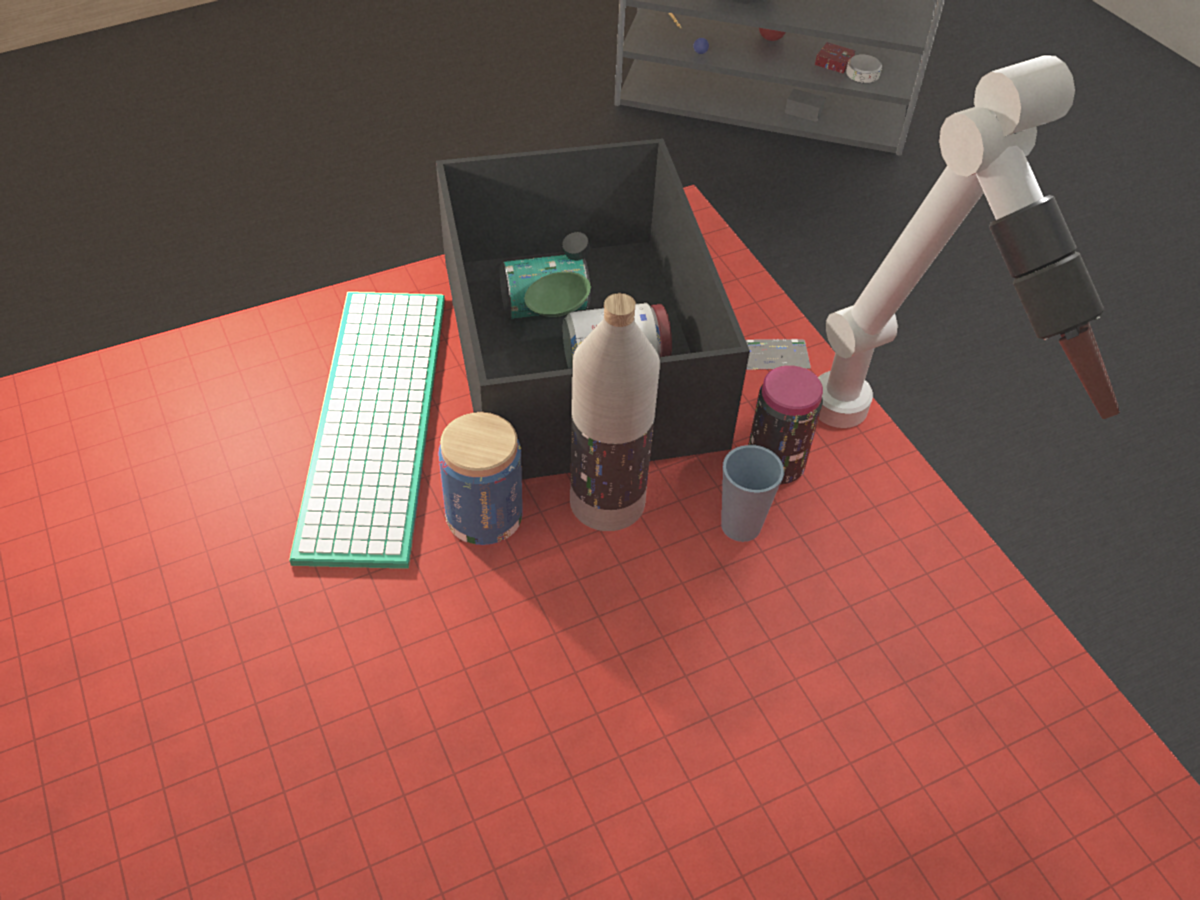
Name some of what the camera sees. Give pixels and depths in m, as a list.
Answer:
- cap [576, 246]: 1.490 m
- cup [747, 503]: 1.251 m

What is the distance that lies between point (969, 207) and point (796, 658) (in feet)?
1.610

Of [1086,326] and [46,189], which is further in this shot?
[46,189]

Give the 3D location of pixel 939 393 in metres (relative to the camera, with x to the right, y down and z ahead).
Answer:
(0.726, -0.121, 2.470)

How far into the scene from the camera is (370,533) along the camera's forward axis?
1291mm

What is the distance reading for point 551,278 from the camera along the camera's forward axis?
1.478 metres

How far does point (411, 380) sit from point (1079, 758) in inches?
34.14

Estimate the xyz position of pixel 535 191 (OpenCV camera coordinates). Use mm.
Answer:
(-86, -344, 1537)

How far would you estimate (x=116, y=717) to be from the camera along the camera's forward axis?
3.784 feet

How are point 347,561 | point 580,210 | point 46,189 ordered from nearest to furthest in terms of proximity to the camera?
point 347,561
point 580,210
point 46,189

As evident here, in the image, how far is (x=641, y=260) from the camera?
161.9cm

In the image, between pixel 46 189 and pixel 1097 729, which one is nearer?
pixel 1097 729

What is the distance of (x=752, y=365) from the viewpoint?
1497mm

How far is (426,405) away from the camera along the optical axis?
1.416 m

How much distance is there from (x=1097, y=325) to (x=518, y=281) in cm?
168.3

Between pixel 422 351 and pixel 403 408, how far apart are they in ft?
0.325

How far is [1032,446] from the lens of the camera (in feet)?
7.814

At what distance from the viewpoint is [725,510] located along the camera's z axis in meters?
1.290
